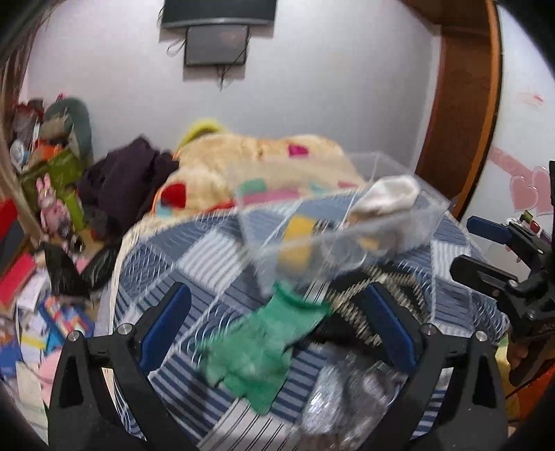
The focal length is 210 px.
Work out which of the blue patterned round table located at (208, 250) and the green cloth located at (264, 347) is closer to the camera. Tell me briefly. I'd say the green cloth.
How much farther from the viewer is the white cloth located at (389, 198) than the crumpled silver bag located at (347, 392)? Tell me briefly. 0.11 metres more distance.
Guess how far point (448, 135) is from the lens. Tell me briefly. 1.47 metres or so.
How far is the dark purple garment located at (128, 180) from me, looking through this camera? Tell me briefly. Approximately 0.48 metres.
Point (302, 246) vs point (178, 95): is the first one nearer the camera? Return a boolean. true
